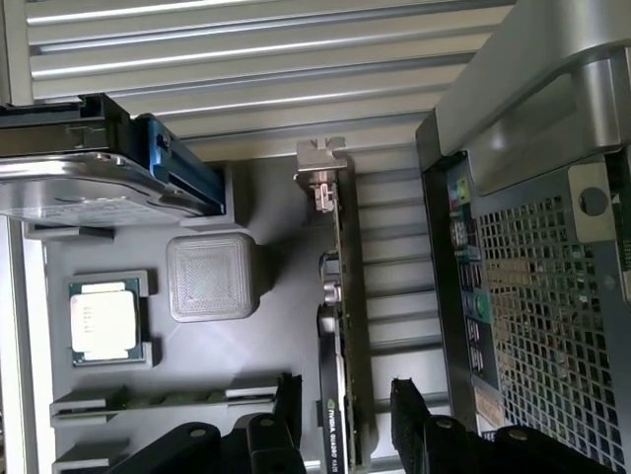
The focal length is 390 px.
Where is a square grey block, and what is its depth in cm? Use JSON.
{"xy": [211, 276], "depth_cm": 12.8}
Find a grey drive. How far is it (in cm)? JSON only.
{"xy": [80, 168], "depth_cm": 12.5}
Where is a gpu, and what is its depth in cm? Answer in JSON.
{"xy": [340, 326], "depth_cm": 19.0}
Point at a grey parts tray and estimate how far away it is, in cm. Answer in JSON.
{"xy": [246, 355], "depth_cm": 26.4}
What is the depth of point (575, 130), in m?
0.123
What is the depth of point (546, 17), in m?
0.117
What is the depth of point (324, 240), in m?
0.269
